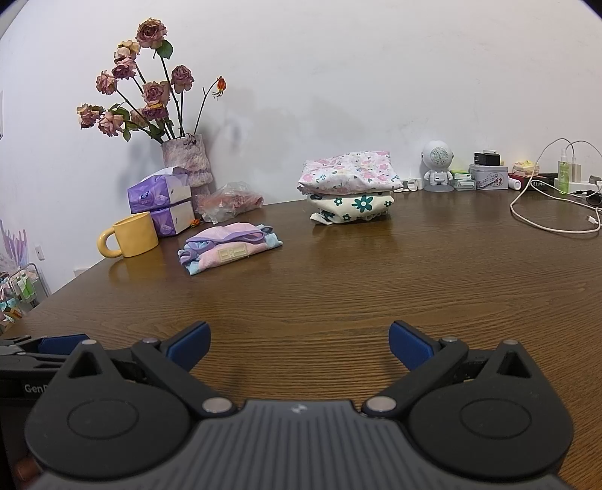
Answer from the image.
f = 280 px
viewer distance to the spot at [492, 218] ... 41 cm
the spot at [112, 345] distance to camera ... 23 cm
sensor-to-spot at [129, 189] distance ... 60 cm
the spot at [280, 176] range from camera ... 78 cm
